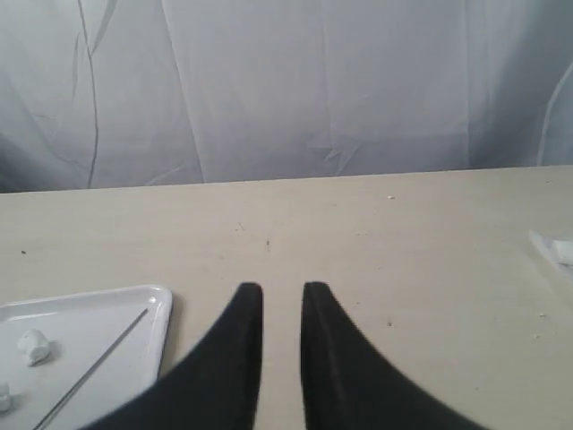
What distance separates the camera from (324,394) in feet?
0.254

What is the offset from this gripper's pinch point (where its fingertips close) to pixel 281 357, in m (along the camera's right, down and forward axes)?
(-0.002, 0.102, 0.247)

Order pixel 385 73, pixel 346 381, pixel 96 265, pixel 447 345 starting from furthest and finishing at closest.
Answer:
pixel 385 73 > pixel 96 265 > pixel 447 345 > pixel 346 381

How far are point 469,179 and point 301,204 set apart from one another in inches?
9.52

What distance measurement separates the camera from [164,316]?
0.413 m

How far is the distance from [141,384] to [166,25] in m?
0.549

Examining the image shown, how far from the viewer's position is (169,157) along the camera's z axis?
0.812 m

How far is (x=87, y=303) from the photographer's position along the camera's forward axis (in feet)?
1.465

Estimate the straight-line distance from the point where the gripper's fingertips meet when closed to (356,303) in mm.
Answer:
315

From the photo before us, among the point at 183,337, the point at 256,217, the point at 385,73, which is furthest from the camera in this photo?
the point at 385,73

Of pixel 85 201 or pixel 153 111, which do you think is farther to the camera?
pixel 153 111

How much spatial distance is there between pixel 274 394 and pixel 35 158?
751 mm

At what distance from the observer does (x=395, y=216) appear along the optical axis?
55.5 centimetres

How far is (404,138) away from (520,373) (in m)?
0.451

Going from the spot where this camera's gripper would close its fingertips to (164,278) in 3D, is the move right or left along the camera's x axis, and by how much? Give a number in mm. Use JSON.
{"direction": "left", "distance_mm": 131}

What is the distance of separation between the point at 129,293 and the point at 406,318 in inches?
10.68

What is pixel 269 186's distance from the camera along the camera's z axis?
667 mm

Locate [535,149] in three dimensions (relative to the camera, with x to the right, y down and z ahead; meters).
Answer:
(0.395, -0.075, 0.702)

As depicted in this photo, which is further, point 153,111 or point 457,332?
point 153,111

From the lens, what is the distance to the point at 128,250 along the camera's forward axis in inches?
21.37

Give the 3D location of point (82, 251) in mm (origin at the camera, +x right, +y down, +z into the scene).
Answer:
(-251, 68, 551)

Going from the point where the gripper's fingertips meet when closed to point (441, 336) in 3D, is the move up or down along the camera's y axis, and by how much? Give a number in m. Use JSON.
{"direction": "down", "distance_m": 0.086}

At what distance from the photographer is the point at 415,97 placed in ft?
2.262

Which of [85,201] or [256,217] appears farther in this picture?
[85,201]

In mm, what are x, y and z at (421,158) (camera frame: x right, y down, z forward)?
(227, -64, 736)

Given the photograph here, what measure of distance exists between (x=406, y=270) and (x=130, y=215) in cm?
38.7

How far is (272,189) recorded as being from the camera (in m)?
0.657
